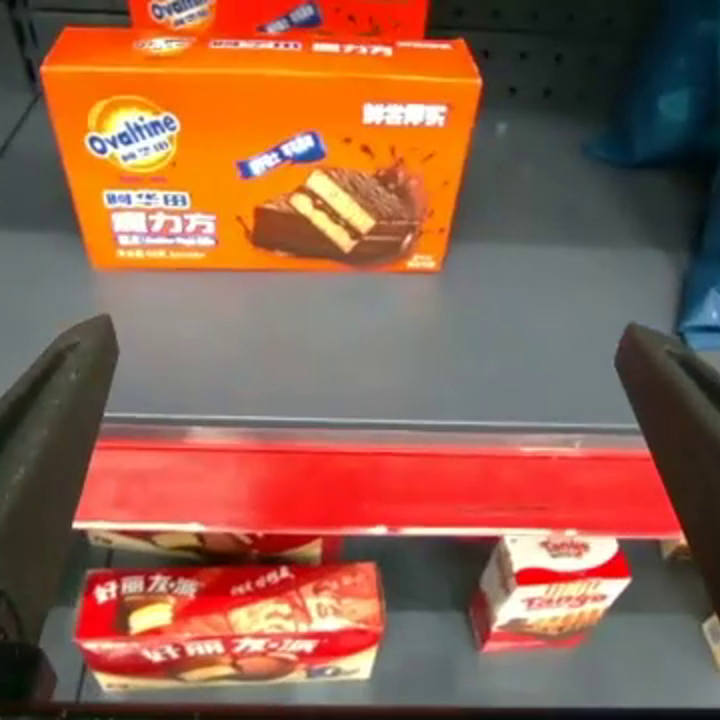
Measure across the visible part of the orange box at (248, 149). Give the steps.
Physical size ≈ 17.8 cm
Opposite edges: (59, 147), (467, 153)
Size in the image = sqrt((467 - 59)^2 + (153 - 147)^2) = 408 px
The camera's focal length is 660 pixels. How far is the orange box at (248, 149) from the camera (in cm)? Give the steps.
Distance = focal length * physical size / size in the image = 660 * 17.8 / 408 = 28.8 cm
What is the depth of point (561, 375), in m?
0.29
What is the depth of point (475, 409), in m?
0.28
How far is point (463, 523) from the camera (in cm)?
27.9
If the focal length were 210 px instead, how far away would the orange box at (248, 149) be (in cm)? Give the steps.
Distance = focal length * physical size / size in the image = 210 * 17.8 / 408 = 9.2 cm
